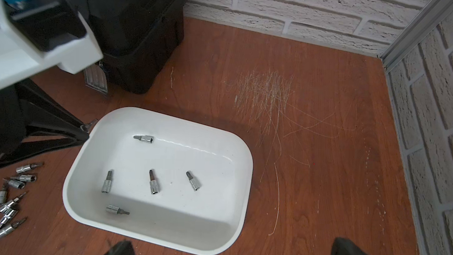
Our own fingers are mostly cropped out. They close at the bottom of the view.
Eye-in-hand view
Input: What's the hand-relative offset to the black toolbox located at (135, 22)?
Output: 15.0cm left / 8.6cm up / 28.6cm forward
